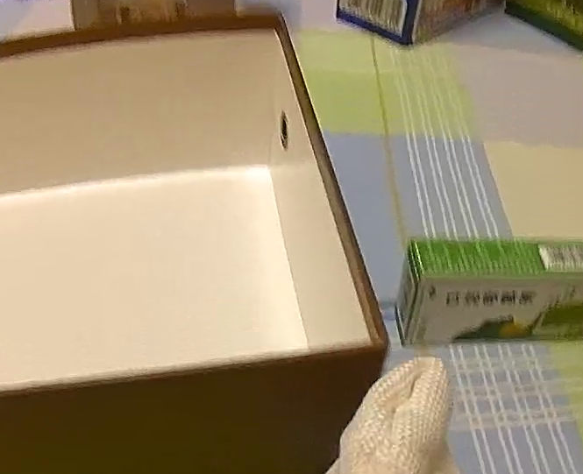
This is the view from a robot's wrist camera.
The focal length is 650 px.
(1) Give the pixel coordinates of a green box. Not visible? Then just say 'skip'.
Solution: (506, 300)
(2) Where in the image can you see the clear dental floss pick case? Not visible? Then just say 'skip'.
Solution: skip
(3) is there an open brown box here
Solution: Yes
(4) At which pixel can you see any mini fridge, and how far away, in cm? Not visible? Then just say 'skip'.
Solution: skip
